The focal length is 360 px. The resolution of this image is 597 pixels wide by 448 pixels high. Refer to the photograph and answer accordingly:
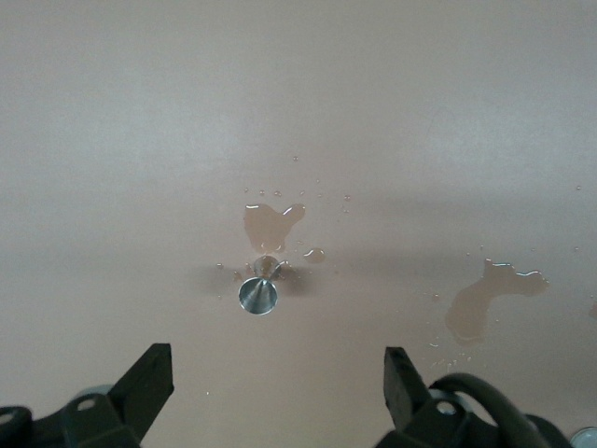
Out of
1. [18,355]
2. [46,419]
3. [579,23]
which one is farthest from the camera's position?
[18,355]

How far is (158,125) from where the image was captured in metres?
0.52

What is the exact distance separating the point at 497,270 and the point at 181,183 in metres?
0.50

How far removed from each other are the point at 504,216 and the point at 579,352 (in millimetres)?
265

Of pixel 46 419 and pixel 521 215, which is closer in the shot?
pixel 46 419

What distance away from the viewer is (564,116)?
518 mm

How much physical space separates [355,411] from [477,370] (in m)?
0.21

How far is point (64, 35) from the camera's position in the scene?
1.642 ft

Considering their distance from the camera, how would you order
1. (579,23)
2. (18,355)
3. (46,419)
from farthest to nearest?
1. (18,355)
2. (579,23)
3. (46,419)

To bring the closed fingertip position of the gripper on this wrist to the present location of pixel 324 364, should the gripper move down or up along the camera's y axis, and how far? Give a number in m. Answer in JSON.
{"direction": "down", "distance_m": 0.158}

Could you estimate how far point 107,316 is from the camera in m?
0.57

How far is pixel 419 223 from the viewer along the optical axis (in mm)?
544

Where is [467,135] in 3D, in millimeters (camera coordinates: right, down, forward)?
(242, -134, 522)

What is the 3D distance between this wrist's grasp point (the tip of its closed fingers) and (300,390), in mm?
473

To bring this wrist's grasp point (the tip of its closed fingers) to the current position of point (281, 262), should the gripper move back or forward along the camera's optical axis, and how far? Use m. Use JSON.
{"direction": "forward", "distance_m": 0.390}

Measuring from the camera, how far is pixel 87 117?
20.42 inches

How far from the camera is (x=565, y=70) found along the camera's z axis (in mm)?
507

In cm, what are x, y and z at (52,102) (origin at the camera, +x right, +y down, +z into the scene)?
(-35.8, -18.1, 51.5)

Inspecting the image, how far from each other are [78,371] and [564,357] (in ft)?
2.60

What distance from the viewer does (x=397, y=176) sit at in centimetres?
53.2

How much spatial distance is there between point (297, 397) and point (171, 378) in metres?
0.49

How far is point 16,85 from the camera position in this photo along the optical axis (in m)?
0.51

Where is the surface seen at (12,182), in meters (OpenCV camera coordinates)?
(-0.431, -0.068, 0.535)

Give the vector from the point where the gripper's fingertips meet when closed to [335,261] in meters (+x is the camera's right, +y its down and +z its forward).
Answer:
(0.062, -0.010, 0.390)

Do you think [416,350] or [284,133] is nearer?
[284,133]

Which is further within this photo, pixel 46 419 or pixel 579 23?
pixel 579 23

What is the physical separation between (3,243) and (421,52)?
2.239ft
